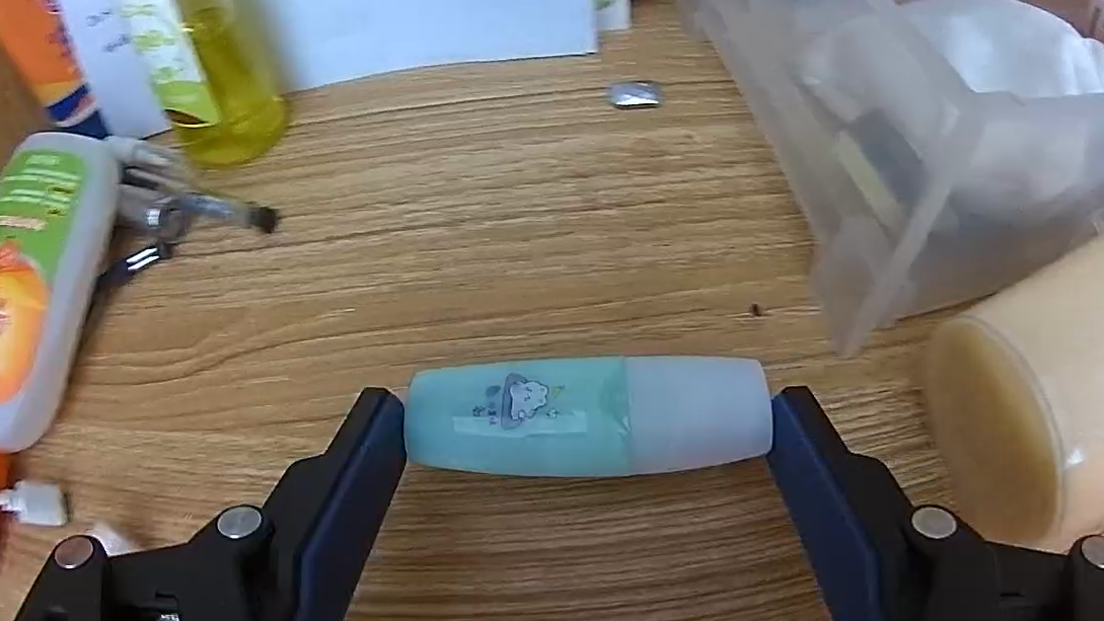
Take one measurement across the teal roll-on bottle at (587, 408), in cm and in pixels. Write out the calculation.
True size ≈ 2.2 cm
Edges: (585, 358), (591, 479)
Size in pixels = √((591 - 585)² + (479 - 358)²) = 121 px
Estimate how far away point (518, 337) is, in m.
0.151
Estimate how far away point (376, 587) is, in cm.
11.2
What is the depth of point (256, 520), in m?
0.070
